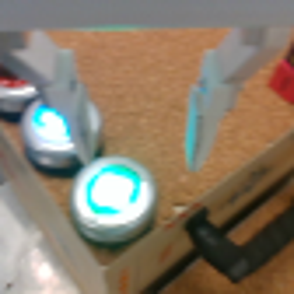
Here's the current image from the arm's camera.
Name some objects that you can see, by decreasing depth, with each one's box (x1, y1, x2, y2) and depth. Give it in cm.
1. silver round puck light: [0, 66, 38, 116]; 32.4 cm
2. silver round puck light: [21, 102, 102, 172]; 29.5 cm
3. silver round puck light: [70, 158, 158, 245]; 27.2 cm

